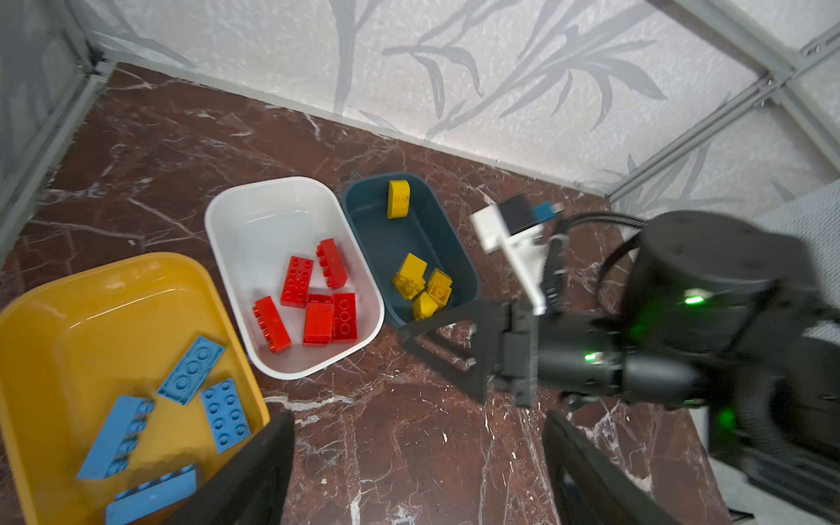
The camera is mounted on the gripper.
Query: Which way should the blue brick located at x=190, y=372 slide to get closer to the centre of the photo, right or left?
Result: right
Query: Reading the camera's view from left to right, is the gripper reached after the blue brick located at x=190, y=372?
Result: yes
Query: Once the photo is flipped top to bottom, which side of the frame holds the yellow tub located at x=97, y=334, left or right?
Result: left
Query: Would the centre of the photo get closer to the yellow tub located at x=97, y=334 if the yellow tub located at x=97, y=334 were nudged slightly rightward?
Result: yes
